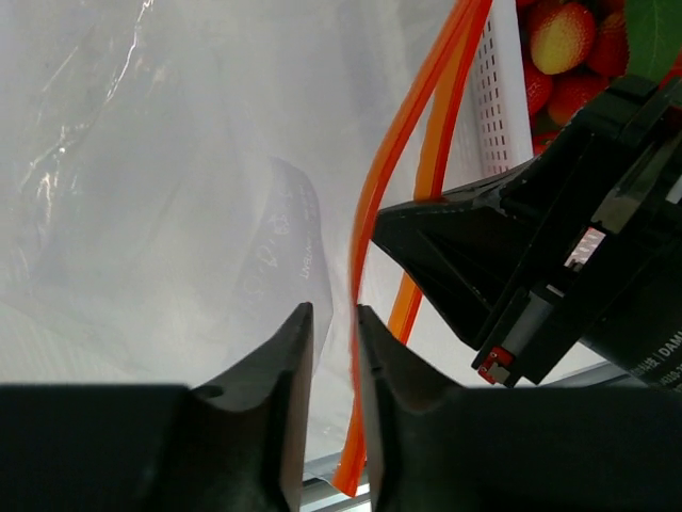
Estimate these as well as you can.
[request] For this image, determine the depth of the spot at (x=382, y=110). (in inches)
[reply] That's 12.8 in.
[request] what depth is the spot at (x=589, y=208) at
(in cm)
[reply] Its depth is about 11.4 cm.
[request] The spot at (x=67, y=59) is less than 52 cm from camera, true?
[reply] Yes.
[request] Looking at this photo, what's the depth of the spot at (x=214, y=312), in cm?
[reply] Looks like 32.2 cm.
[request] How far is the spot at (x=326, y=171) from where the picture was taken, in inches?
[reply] The spot at (x=326, y=171) sits about 12.7 in away.
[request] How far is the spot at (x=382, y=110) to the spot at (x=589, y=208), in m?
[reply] Straight line: 0.237 m.
